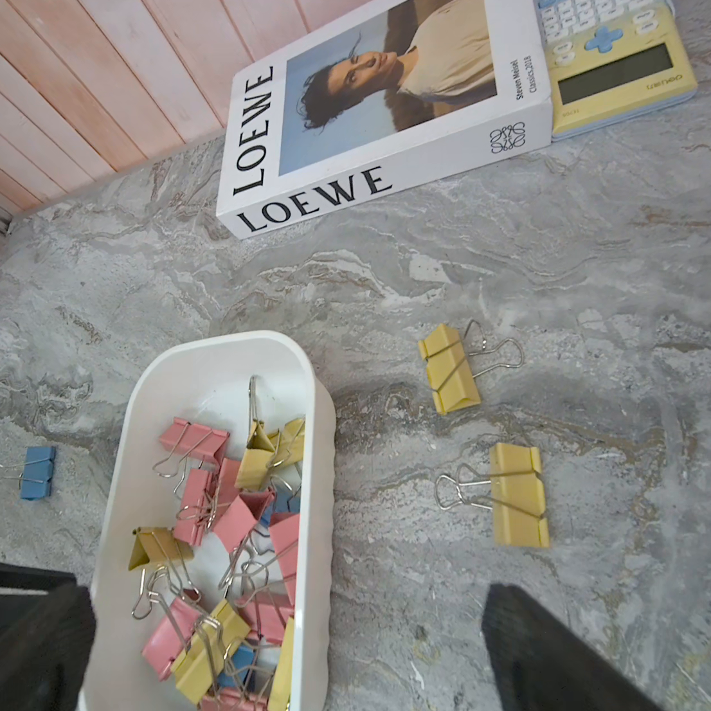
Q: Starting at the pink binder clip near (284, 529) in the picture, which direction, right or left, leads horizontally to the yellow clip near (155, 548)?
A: Left
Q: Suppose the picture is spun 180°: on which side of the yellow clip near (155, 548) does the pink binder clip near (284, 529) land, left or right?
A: Left
